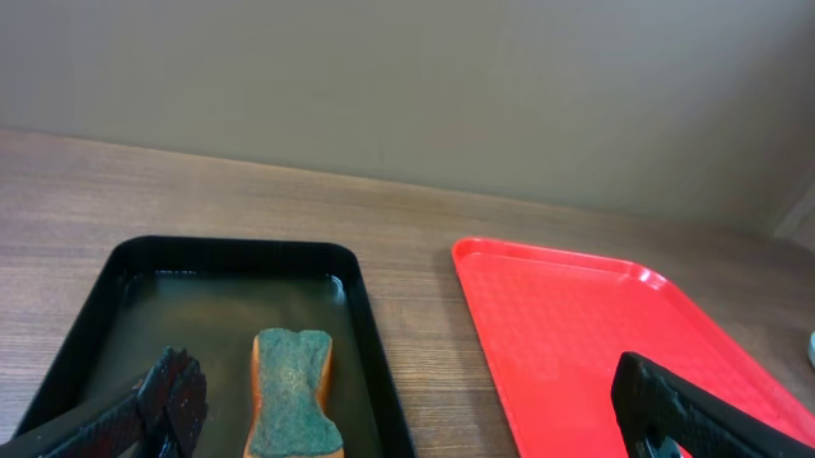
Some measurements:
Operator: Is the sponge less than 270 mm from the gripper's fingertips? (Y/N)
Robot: Y.
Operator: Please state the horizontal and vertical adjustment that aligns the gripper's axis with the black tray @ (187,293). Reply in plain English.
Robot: To line the gripper up with the black tray @ (187,293) in its own frame, it should move 174 mm to the left and 116 mm down.
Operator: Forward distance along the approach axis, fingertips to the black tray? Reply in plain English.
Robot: To be level with the black tray, the gripper must still advance 199 mm.
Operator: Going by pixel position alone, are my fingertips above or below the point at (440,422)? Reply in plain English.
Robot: The fingertips appear above the point at (440,422) in the picture.
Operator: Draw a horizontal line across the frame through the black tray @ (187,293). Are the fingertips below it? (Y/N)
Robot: Y.
